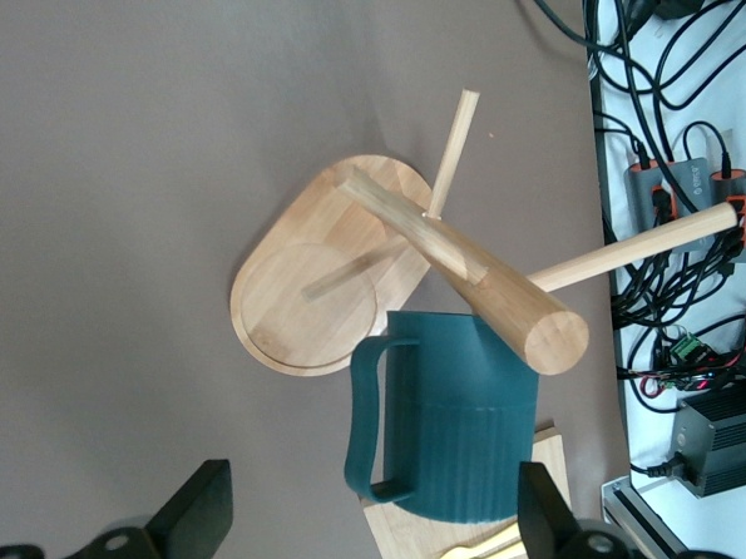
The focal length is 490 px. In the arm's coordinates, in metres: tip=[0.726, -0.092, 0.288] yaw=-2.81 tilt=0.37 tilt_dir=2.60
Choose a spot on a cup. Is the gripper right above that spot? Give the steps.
Cup: pixel (459, 421)
Where the gripper would land: (349, 397)
Gap right in the picture ≈ 0.046 m
Gap up in the picture ≈ -0.010 m
Picture right, in the arm's axes = (cos(yaw), sin(yaw)) = (cos(-2.81), sin(-2.81)) = (-0.946, -0.326)
Picture up, in the arm's axes = (-sin(yaw), cos(yaw)) = (0.326, -0.946)
Move = gap right · picture right + gap up · picture up = 0.046 · (-0.946, -0.326) + (-0.010) · (0.326, -0.946) = (-0.047, -0.006) m
New position = tip + move = (0.726, -0.092) + (-0.047, -0.006) = (0.679, -0.098) m
Distance to move = √((-0.047)² + (-0.006)²) = 0.047 m
Lined up (within 0.02 m)? 0.047 ≥ 0.02, so no
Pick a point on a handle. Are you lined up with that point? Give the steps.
Handle: pixel (366, 426)
Where the gripper would land: (349, 397)
Gap right in the picture ≈ 0.007 m
Gap up in the picture ≈ -0.012 m
Picture right, in the arm's axes = (cos(yaw), sin(yaw)) = (cos(-2.81), sin(-2.81)) = (-0.946, -0.326)
Picture up, in the arm's axes = (-sin(yaw), cos(yaw)) = (0.326, -0.946)
Move = gap right · picture right + gap up · picture up = 0.007 · (-0.946, -0.326) + (-0.012) · (0.326, -0.946) = (-0.011, 0.009) m
New position = tip + move = (0.726, -0.092) + (-0.011, 0.009) = (0.715, -0.083) m
Distance to move = √((-0.011)² + 0.009²) = 0.014 m
Lined up (within 0.02 m)? 0.014 < 0.02, so yes
